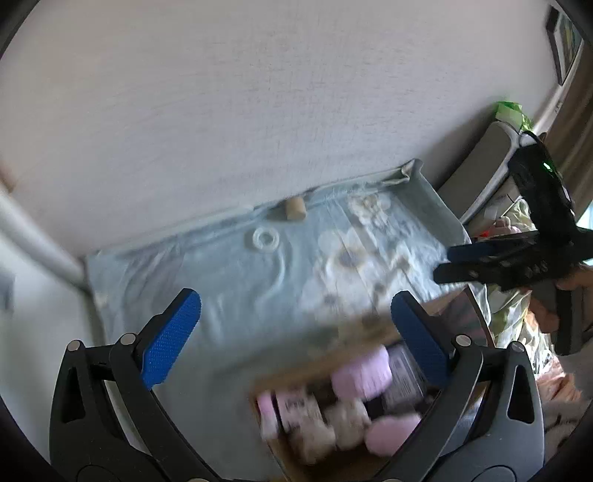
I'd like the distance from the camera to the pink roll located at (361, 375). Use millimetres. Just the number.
214
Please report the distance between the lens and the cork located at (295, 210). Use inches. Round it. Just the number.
14
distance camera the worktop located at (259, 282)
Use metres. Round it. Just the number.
0.33
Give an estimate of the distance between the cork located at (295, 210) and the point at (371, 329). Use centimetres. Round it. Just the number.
22
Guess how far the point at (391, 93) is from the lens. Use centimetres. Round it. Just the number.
25
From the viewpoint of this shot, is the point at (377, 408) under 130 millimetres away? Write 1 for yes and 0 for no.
0
